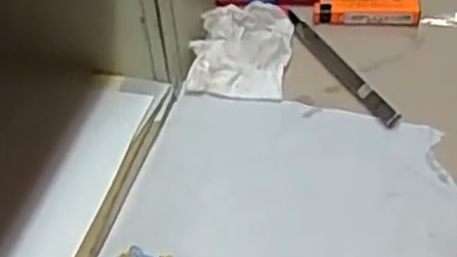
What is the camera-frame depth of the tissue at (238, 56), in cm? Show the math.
Edges: (189, 45), (291, 45)
Actual span across the line of sight ≈ 7.4 cm
Span in pixels = 291 - 189 = 102 px
Focal length ≈ 740 px
Depth = focal length · actual span / span in pixels = 740 · 7.4 / 102 = 53.7 cm
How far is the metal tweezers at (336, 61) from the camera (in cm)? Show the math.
Edges: (286, 13), (397, 123)
Actual span across the line of sight ≈ 11.2 cm
Span in pixels = √((397 - 286)² + (123 - 13)²) = 156 px
Depth = focal length · actual span / span in pixels = 740 · 11.2 / 156 = 53.1 cm
